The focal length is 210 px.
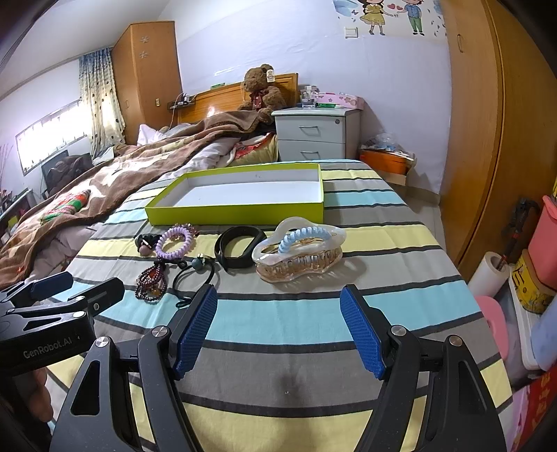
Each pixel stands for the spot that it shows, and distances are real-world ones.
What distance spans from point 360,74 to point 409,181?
796 millimetres

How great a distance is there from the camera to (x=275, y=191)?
0.357 m

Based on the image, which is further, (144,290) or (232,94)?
(232,94)

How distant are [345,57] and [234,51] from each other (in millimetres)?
976

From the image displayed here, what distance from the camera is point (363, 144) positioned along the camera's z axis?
1218mm

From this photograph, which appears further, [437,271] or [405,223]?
[405,223]

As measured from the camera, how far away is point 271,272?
0.195 m

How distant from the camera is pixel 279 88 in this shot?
1.252m

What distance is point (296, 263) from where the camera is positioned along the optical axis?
0.194 metres

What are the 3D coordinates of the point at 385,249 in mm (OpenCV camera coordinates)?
(122, 18, 219)

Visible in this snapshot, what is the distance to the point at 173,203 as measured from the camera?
364 mm

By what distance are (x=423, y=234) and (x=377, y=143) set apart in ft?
3.802

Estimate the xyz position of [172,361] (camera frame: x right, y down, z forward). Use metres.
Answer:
(-0.038, 0.047, 0.062)

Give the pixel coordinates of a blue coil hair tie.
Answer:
[303, 236]

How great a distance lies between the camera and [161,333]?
2.78 inches

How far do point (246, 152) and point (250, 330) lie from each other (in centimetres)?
101.5

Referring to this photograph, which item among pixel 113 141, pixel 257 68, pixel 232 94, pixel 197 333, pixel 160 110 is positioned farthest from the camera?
pixel 113 141

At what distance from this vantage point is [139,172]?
738 millimetres
